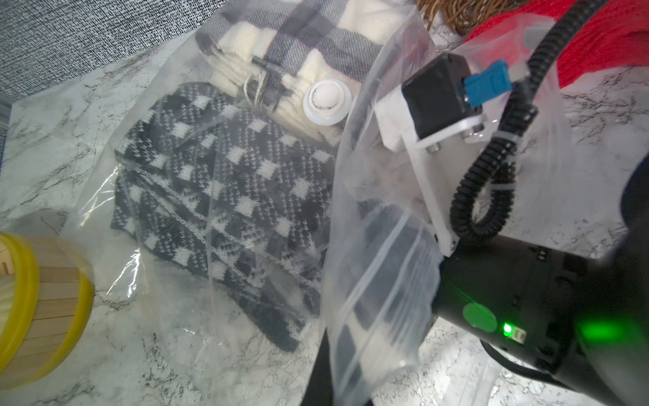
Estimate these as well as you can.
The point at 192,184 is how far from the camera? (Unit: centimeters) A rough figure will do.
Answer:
Depth: 23 centimeters.
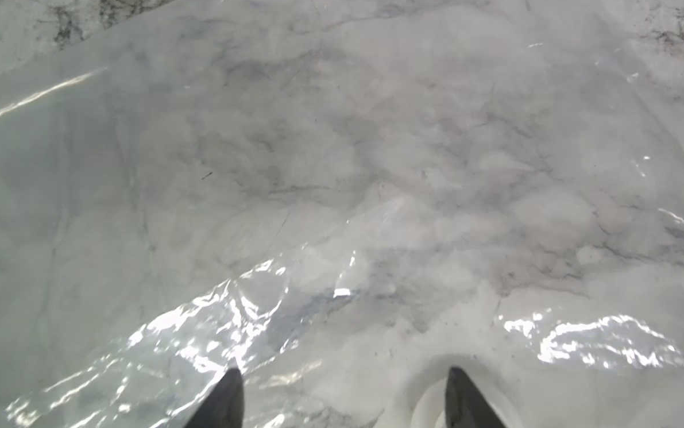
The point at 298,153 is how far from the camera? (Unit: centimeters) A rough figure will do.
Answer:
Depth: 19 centimeters.
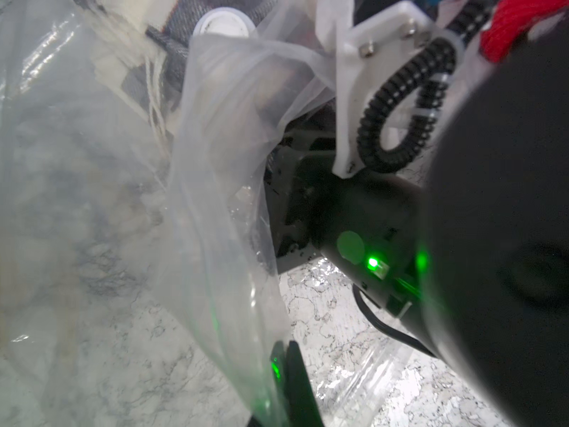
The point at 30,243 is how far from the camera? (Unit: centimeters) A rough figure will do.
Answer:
Depth: 23 centimeters.
